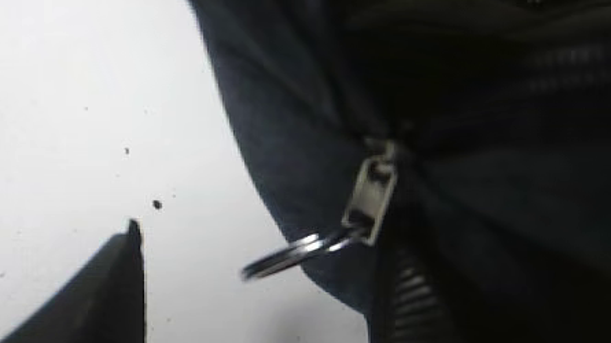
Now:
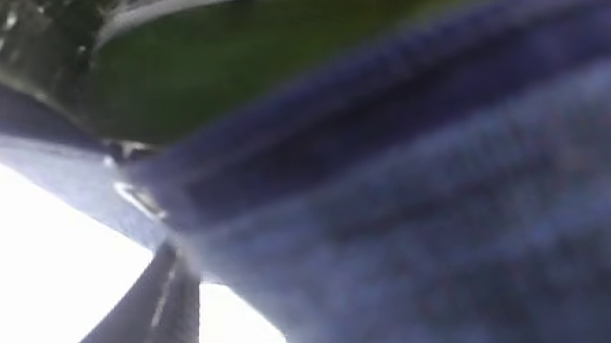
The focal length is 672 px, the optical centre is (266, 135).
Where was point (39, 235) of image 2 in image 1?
[211, 212]
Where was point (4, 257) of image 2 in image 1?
[171, 224]
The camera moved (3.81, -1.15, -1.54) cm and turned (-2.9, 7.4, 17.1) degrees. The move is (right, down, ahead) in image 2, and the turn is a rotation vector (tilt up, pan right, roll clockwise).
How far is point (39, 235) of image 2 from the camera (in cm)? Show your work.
In image 1: (211, 212)
Lens distortion: small
Without the rotation = (211, 212) rotated by (2.9, -7.4, -17.1) degrees = (145, 205)
Shift in x = 145 - 39 = 106 px
Pixels from centre = 145 - 266 = -121 px
Depth = (focal length * move right - pixels from centre * move ahead) / shift = (672 * 3.81 - (-121) * (-1.54)) / 106 = (2560.32 - 186.34) / 106 = 2373.98 / 106 = 22.4 cm
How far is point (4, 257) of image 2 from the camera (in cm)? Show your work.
In image 1: (171, 224)
Lens distortion: small
Without the rotation = (171, 224) rotated by (2.9, -7.4, -17.1) degrees = (109, 229)
Shift in x = 109 - 4 = 105 px
Pixels from centre = 109 - 266 = -157 px
Depth = (focal length * move right - pixels from centre * move ahead) / shift = (672 * 3.81 - (-157) * (-1.54)) / 105 = (2560.32 - 241.78) / 105 = 2318.54 / 105 = 22.1 cm
